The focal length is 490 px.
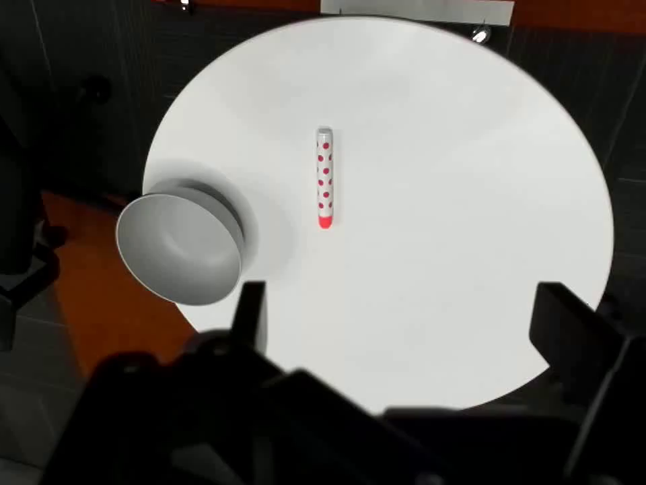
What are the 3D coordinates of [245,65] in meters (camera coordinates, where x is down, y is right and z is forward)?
(-0.196, -0.086, 0.542)

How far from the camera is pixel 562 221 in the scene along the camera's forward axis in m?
0.584

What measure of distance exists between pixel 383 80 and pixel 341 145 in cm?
8.8

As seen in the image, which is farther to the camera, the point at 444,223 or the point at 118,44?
the point at 118,44

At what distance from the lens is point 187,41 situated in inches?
51.01

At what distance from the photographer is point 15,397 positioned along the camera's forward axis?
2.383 metres

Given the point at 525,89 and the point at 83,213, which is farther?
the point at 83,213

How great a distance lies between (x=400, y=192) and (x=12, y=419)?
273.5cm

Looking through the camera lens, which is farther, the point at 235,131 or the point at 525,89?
the point at 235,131

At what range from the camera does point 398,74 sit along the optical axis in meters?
0.521

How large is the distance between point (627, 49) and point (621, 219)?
441 millimetres

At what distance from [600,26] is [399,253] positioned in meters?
0.862

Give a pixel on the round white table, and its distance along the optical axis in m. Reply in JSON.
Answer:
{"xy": [443, 203], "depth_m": 0.596}

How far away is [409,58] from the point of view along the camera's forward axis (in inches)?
20.09

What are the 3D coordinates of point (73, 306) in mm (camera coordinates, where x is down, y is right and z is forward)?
(256, -991, 1925)

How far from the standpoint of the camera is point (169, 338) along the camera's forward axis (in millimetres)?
1902

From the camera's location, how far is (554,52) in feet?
3.846

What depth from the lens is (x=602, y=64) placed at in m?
1.169
